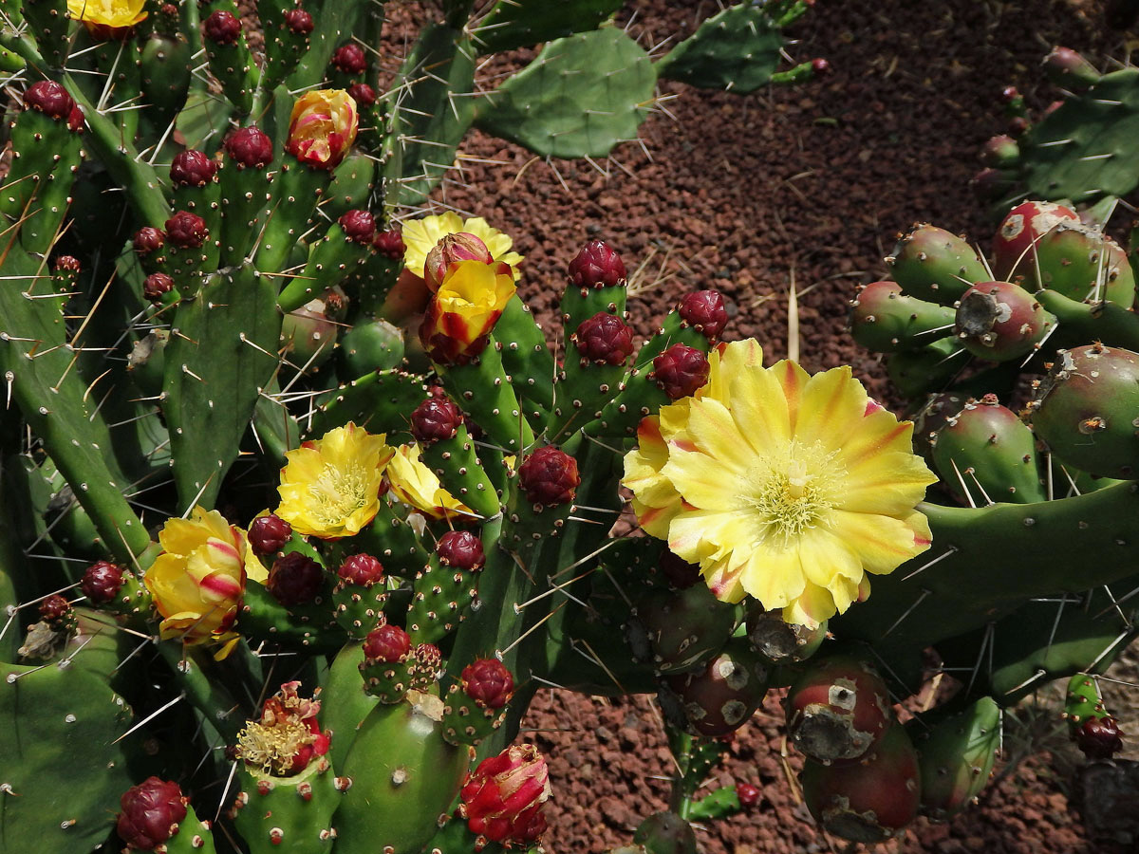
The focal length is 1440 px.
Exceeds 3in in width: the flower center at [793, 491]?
No
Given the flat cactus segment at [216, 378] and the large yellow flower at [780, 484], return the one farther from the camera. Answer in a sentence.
Given the flat cactus segment at [216, 378] and the large yellow flower at [780, 484], the farther one from the lens is the flat cactus segment.
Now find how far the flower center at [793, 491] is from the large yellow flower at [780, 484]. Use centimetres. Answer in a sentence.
Taking depth into account, the large yellow flower at [780, 484] and the flower center at [793, 491] are 0.5cm apart.
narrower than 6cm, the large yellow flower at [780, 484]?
No
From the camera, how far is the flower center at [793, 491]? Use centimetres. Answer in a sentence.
The z-distance from the camera to the flower center at [793, 491] is 43.4cm.
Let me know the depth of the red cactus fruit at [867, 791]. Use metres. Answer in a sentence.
The z-distance from the camera to the red cactus fruit at [867, 791] is 0.469m.
